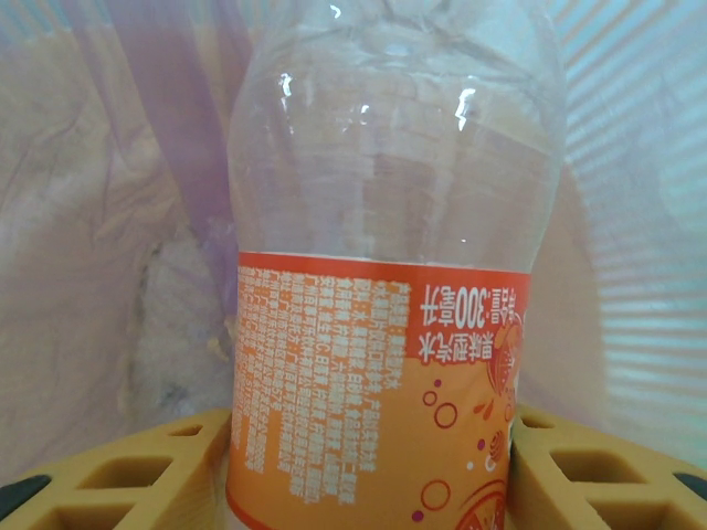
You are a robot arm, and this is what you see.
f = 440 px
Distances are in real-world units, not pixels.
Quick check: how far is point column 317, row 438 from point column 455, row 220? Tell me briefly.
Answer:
Approximately 0.037 metres.
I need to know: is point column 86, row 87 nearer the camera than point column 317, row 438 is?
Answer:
no
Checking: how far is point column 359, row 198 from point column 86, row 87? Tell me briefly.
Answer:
Straight line: 0.150 metres.
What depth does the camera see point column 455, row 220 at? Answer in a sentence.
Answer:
The camera is 0.066 metres from point column 455, row 220.
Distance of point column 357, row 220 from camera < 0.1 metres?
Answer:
yes
